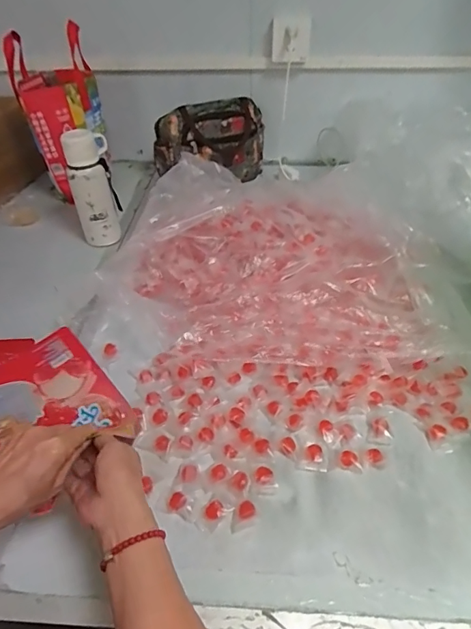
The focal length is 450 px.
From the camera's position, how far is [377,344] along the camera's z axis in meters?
0.66

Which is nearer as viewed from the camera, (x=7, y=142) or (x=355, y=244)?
(x=355, y=244)

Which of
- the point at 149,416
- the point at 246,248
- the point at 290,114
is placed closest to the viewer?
the point at 149,416

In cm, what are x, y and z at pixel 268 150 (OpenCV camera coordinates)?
(9.2, -45.1, 127.4)

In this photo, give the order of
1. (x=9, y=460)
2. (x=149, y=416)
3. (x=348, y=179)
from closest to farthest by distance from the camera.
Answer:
(x=9, y=460), (x=149, y=416), (x=348, y=179)

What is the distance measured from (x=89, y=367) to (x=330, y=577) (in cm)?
37.1

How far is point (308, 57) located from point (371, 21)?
512mm

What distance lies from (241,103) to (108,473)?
972 mm

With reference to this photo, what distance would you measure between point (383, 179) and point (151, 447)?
2.652 ft

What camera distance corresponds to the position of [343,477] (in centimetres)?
56.0

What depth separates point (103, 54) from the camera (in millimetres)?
1113

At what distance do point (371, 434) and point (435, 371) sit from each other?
17.4 cm

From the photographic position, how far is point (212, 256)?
817 mm

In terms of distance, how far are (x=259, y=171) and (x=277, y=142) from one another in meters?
0.10

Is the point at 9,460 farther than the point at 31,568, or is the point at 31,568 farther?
the point at 31,568

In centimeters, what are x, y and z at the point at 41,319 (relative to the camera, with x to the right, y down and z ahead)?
(-36.1, 1.1, 84.5)

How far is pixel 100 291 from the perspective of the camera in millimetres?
788

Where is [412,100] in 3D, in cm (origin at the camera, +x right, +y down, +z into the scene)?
(44.2, -53.3, 115.6)

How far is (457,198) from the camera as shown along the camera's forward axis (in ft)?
3.30

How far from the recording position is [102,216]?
0.94 metres

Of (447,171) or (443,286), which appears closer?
(443,286)

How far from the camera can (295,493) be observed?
0.55 meters

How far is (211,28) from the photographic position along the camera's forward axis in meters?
1.20
